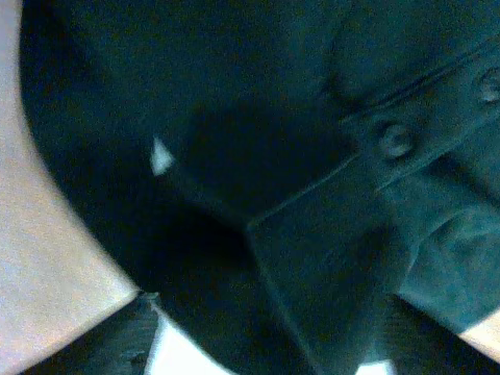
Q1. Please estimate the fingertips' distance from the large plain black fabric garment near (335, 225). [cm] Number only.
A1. 4.2

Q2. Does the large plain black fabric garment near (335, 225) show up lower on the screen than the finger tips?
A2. no

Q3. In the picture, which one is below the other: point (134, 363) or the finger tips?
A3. point (134, 363)

